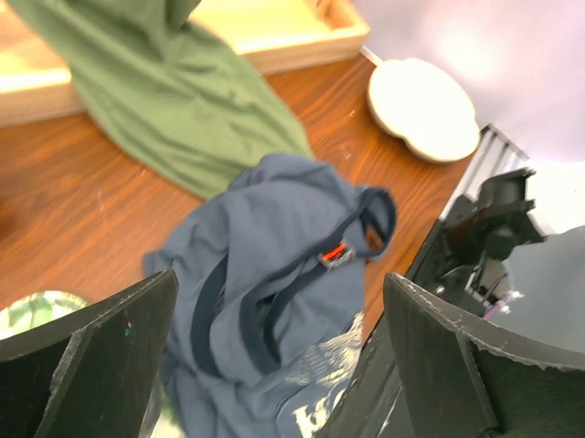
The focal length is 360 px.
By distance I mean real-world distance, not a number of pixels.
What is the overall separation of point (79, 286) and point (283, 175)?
0.24 m

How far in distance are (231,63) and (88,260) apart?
0.30 metres

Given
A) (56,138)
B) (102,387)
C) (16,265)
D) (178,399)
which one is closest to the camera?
(102,387)

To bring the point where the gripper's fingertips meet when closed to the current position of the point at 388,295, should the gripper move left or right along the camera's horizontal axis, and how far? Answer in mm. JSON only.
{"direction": "right", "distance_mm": 43}

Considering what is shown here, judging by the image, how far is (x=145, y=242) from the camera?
394mm

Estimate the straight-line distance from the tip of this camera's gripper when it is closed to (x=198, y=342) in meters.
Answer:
0.19

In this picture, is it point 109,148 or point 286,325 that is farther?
point 109,148

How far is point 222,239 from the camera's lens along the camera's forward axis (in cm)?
36.0

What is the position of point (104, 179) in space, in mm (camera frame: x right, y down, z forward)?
(-223, -49, 407)

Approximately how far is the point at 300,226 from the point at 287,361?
0.434 ft

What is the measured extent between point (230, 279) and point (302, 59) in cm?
39.8

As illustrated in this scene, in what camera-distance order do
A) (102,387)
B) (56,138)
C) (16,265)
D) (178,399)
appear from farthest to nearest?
1. (56,138)
2. (16,265)
3. (178,399)
4. (102,387)

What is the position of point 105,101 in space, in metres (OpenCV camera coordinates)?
(-0.217, -0.136, 0.397)

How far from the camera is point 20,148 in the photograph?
39.1 cm

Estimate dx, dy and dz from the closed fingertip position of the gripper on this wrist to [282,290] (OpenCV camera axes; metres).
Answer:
(-0.007, 0.043, 0.201)

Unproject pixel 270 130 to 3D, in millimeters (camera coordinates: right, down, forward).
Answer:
(-37, -119, 461)

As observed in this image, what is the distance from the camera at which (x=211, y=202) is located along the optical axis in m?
0.38

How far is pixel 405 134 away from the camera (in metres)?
0.55

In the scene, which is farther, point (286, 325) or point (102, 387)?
point (286, 325)

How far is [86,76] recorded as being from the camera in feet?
1.25

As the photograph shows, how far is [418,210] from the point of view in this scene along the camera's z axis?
54.4 centimetres

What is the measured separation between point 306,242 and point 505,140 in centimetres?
53.3

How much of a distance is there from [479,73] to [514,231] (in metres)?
0.37

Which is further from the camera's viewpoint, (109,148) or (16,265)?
(109,148)

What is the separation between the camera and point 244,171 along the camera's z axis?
427mm

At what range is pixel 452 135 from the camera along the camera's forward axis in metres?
0.60

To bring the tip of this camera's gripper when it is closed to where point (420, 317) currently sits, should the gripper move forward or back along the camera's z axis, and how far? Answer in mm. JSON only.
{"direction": "back", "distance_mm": 43}
